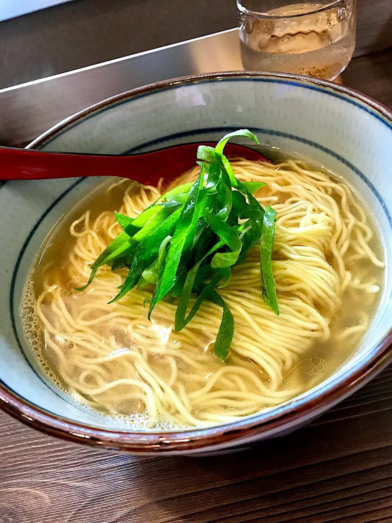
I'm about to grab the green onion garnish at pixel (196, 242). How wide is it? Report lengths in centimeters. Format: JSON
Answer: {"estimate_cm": 6.6}
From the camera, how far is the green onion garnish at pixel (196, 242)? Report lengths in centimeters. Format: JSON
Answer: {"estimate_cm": 24.3}
